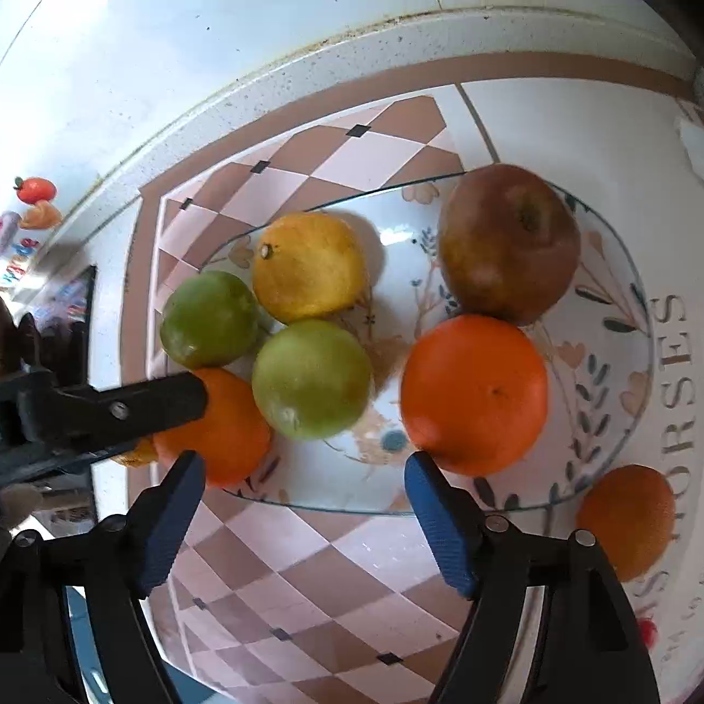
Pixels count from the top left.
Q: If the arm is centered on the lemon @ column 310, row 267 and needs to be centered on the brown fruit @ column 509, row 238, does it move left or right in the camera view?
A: Right.
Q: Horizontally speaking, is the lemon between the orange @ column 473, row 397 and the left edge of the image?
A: Yes.
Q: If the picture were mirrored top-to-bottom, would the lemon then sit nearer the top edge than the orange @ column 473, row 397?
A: No.
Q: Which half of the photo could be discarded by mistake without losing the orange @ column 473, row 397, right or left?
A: Left.
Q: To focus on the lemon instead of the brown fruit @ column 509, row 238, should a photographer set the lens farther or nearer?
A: Farther.
